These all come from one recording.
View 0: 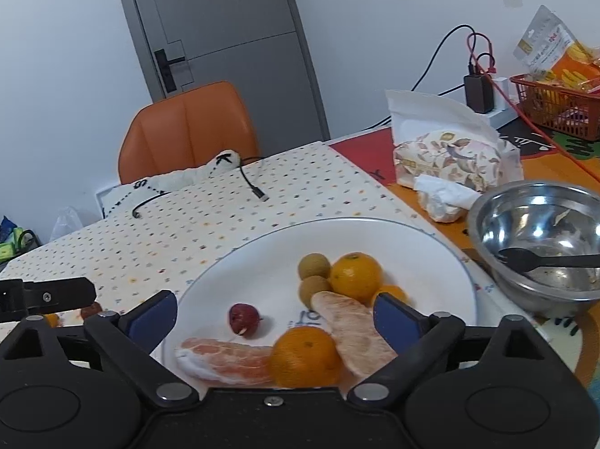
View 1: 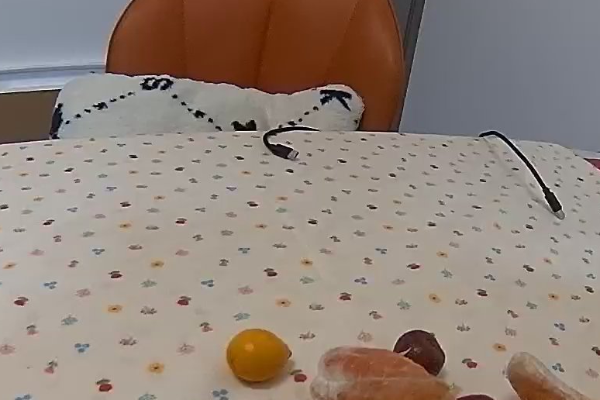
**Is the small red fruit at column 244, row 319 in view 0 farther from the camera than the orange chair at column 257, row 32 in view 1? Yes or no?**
no

